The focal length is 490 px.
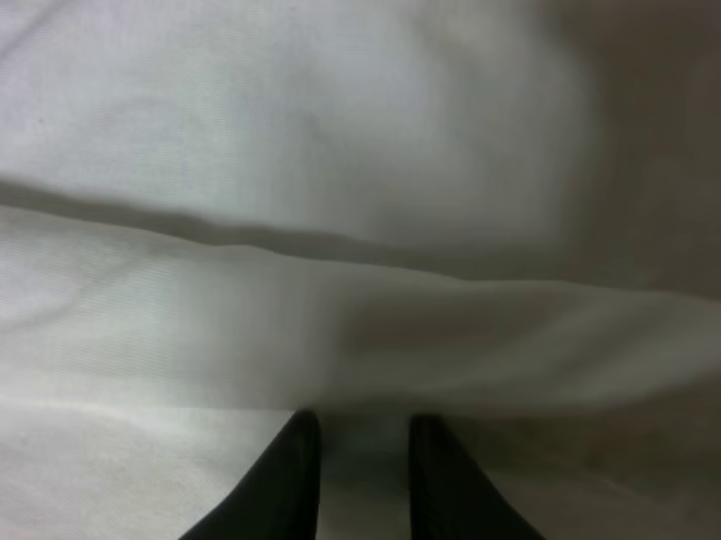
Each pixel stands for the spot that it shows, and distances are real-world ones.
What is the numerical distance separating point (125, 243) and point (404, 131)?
0.215 ft

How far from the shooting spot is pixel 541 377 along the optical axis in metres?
0.091

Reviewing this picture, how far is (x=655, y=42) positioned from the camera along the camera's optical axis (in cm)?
9.2

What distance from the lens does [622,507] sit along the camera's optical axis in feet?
0.295

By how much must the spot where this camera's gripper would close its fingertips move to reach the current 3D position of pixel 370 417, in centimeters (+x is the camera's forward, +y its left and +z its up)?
(0.2, -0.1, 0.5)

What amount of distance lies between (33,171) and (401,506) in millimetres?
110

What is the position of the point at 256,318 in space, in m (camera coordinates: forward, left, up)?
(0.103, 0.022, -0.010)

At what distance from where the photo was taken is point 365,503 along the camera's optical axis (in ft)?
0.319

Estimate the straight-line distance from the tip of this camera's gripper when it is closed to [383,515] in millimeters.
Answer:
15

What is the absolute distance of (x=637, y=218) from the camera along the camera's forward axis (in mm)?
92

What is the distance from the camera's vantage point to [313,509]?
0.087 meters

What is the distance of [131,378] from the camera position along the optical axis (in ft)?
0.350

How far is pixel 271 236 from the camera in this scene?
0.338 ft

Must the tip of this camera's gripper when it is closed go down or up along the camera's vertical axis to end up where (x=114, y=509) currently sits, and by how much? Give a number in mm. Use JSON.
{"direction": "down", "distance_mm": 18}

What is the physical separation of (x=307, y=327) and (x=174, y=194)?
0.136 ft

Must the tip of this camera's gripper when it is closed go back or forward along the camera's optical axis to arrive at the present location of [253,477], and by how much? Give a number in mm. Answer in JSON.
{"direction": "back", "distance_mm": 29}

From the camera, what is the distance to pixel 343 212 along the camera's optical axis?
101 millimetres

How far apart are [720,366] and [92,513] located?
0.132 metres

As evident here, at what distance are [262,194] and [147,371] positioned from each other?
0.046 metres

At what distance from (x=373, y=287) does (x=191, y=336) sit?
4.1cm

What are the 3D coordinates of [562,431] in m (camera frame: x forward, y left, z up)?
(0.092, -0.038, -0.031)

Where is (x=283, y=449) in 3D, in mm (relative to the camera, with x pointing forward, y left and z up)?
(75, 12, -28)
